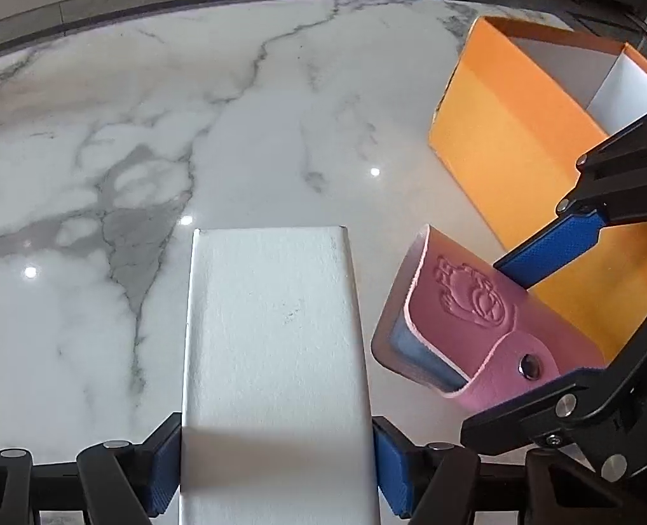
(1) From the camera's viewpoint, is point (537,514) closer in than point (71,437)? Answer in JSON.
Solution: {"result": true}
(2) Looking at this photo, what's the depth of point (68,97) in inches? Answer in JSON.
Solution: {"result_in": 12}
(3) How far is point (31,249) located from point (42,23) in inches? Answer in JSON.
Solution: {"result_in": 51}
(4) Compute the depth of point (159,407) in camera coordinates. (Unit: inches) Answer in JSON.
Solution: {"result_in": 8}
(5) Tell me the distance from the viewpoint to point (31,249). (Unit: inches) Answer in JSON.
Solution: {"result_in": 9}
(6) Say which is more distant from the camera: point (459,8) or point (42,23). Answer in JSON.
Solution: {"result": "point (42,23)"}
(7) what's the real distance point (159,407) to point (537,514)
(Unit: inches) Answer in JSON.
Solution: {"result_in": 7}
